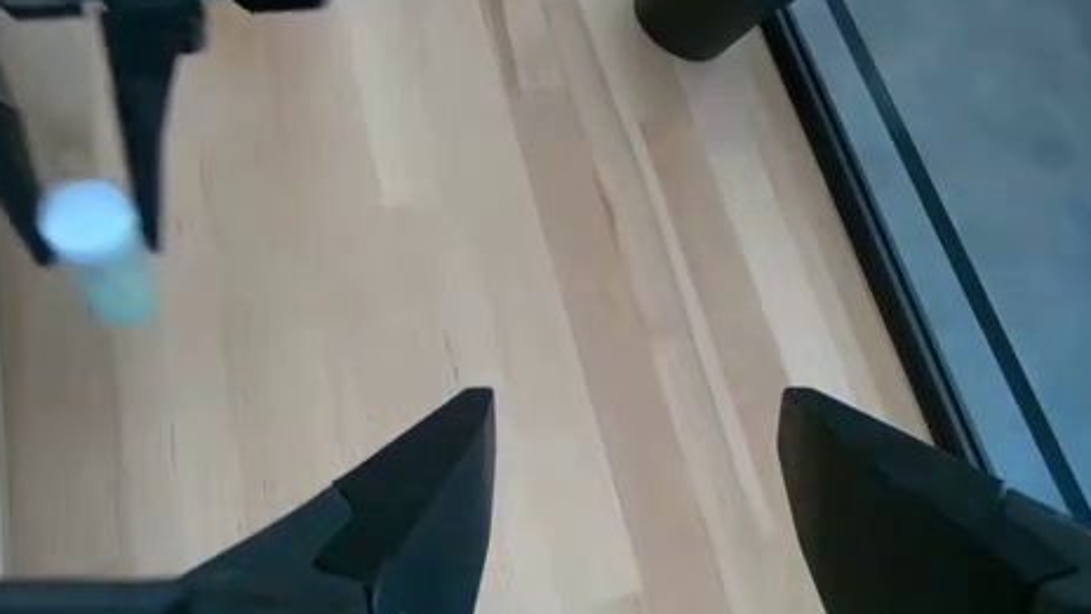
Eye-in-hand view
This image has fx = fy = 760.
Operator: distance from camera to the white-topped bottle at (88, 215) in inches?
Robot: 9.1
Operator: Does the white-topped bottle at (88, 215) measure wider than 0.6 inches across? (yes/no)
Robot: Yes.
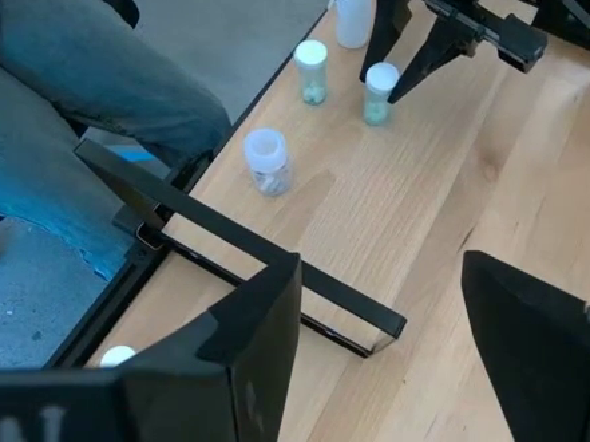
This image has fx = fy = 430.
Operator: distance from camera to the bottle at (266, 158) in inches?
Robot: 12.7
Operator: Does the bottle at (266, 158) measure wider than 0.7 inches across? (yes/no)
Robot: Yes.
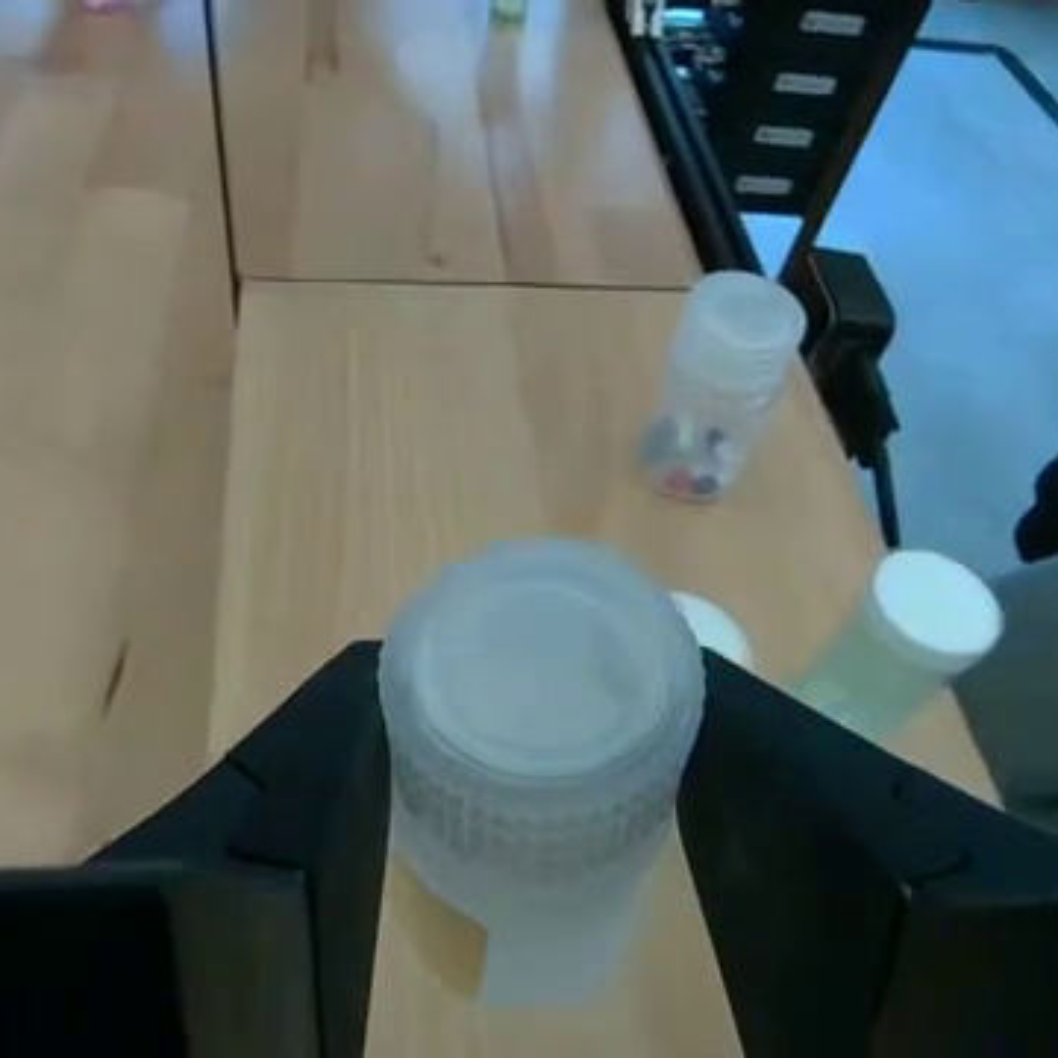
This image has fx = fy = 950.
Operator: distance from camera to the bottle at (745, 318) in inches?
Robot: 9.9
